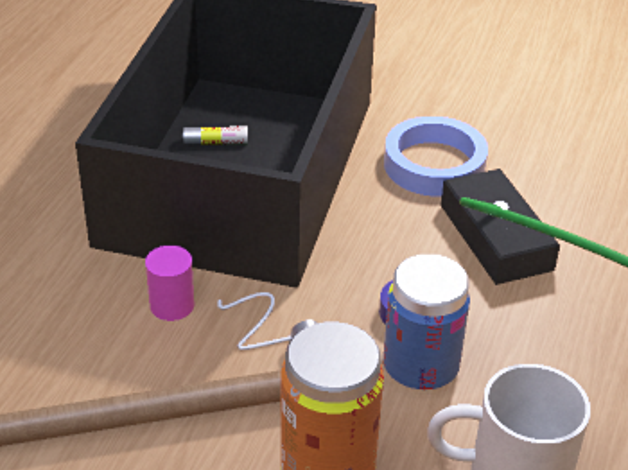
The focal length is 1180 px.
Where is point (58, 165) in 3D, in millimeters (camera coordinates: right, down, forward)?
(-257, -70, 1174)

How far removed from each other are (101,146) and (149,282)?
0.124 m

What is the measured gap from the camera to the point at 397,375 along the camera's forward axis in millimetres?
953

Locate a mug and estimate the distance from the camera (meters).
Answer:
[517, 460], 0.831 meters

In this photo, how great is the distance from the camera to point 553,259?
105.8 cm

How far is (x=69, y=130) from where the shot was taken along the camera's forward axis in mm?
1220

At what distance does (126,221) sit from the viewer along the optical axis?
1047mm

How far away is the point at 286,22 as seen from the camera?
1218mm

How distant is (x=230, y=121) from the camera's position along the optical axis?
123.3 centimetres

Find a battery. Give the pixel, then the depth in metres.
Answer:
(214, 135), 1.188 metres

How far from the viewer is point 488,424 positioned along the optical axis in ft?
2.747

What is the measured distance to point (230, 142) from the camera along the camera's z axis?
119.2 centimetres

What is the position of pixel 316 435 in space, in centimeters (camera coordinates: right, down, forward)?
(0.1, 13.4, 78.5)

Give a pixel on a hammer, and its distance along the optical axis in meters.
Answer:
(94, 415), 0.900 meters
